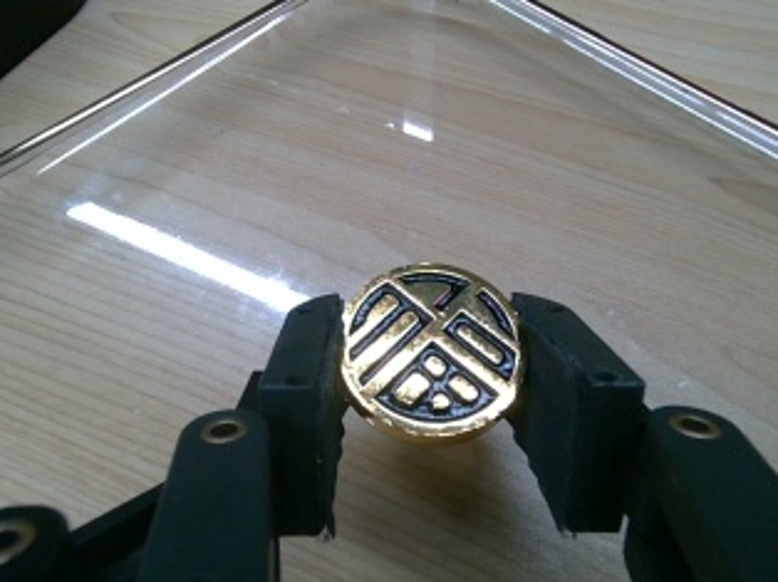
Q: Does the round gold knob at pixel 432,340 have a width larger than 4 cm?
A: no
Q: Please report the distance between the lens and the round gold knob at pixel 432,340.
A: About 8.4 cm from the camera.
